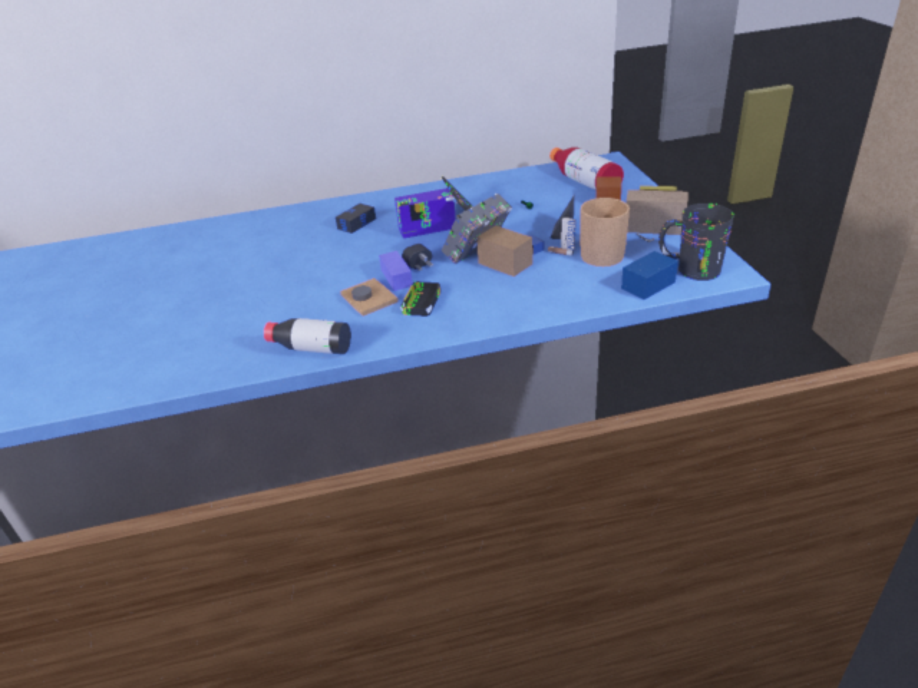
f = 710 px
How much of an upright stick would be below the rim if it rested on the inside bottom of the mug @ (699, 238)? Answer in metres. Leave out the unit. 0.096
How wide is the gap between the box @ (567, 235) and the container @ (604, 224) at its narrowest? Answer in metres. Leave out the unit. 0.013
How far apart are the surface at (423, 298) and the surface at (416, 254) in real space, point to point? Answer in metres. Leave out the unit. 0.108
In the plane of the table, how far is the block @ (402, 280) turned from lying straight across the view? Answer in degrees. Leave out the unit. 69
